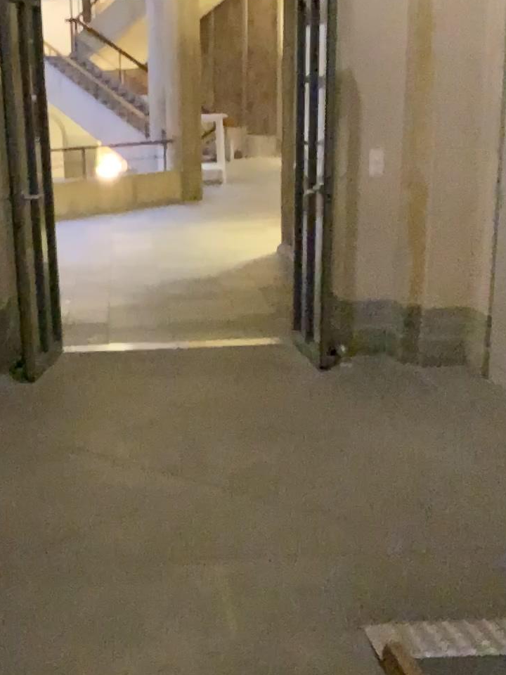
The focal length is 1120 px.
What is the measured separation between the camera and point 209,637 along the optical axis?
3317 mm

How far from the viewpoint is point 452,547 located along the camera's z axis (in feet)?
13.0

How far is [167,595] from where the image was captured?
3.60 metres

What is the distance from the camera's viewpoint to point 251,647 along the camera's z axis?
3.25 m
